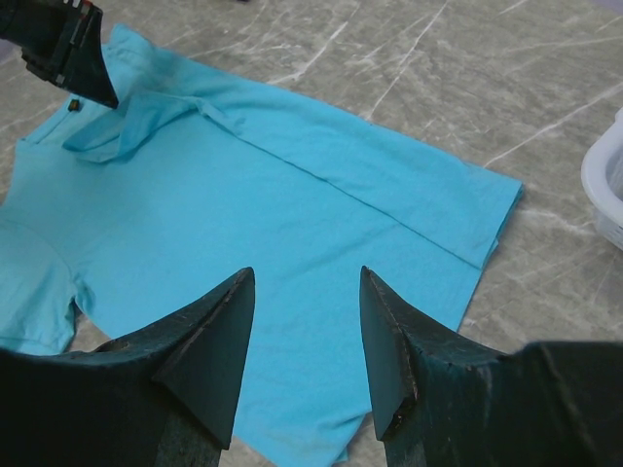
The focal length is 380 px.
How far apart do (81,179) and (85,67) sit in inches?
5.65

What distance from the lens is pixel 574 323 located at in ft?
1.045

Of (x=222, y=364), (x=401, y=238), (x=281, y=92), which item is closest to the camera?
(x=222, y=364)

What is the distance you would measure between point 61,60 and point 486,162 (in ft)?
1.534

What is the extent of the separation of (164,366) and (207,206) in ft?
1.293

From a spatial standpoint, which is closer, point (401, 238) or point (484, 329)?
point (484, 329)

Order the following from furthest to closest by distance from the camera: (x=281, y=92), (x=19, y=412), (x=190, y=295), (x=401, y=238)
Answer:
(x=281, y=92) → (x=190, y=295) → (x=401, y=238) → (x=19, y=412)

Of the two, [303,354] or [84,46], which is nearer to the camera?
[303,354]

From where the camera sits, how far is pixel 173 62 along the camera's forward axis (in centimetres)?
52.5

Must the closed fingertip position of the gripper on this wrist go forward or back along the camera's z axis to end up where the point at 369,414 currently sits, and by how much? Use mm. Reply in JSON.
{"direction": "forward", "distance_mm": 186}

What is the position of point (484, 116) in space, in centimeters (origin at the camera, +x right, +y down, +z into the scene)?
(17.3, -12.0, 39.7)

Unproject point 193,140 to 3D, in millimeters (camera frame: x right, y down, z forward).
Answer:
(-158, -114, 480)

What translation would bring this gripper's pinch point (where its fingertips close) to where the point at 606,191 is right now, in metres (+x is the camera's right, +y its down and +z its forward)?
(0.196, -0.045, 0.102)

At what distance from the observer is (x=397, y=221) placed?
382 mm

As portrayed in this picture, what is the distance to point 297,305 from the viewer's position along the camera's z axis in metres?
0.380

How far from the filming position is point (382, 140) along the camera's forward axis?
413 millimetres

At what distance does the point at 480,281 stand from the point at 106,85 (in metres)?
0.494

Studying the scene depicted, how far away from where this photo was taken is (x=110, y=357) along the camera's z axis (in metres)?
0.065

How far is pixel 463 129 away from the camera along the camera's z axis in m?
0.398

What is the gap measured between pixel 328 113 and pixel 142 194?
249 millimetres

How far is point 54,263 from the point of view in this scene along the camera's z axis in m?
0.474

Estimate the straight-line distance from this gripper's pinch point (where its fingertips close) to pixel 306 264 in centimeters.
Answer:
24.3

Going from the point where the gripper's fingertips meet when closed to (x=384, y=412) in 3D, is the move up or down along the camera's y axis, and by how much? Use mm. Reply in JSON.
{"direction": "down", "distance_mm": 25}

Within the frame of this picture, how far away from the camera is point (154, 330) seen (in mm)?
87

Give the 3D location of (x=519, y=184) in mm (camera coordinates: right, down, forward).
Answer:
(185, -43, 350)

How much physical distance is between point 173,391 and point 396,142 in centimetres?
37.7

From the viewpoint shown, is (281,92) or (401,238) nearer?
(401,238)
